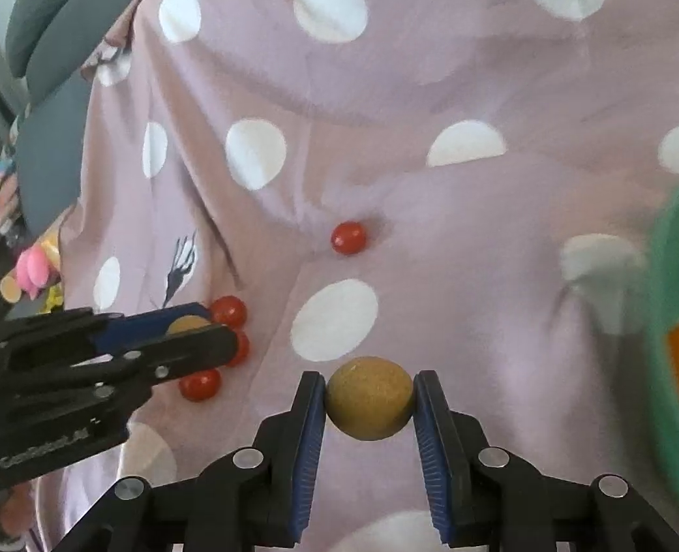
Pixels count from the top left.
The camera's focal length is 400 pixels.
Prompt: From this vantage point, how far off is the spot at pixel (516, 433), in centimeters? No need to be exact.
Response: 16

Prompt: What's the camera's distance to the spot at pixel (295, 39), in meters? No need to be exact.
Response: 0.32

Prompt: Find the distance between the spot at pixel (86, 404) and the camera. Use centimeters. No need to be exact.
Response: 10

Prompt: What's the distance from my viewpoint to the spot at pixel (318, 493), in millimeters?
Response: 189

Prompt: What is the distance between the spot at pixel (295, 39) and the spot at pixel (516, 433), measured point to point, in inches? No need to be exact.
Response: 14

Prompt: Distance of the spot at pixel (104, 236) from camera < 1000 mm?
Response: yes

